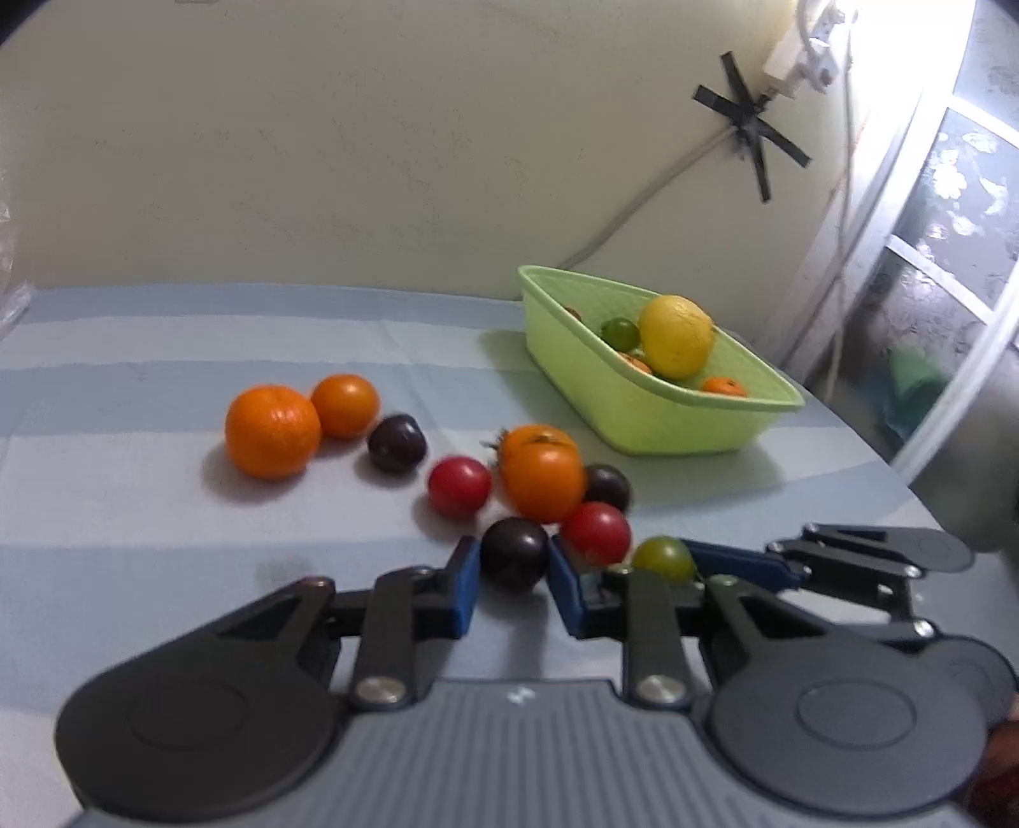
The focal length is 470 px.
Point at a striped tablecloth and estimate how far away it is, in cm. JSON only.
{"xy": [127, 509], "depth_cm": 13.0}
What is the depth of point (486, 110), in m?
0.30
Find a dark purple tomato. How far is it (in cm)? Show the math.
Position in the image: (514, 561)
Edge pixels: (514, 517), (514, 591)
Size in the image = 591 − 517 = 74 px
Physical size ≈ 2.4 cm
Distance from the camera = focal length × physical size / size in the image = 470 × 2.4 / 74 = 15.2 cm
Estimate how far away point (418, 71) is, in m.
0.25
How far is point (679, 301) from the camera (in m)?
0.34
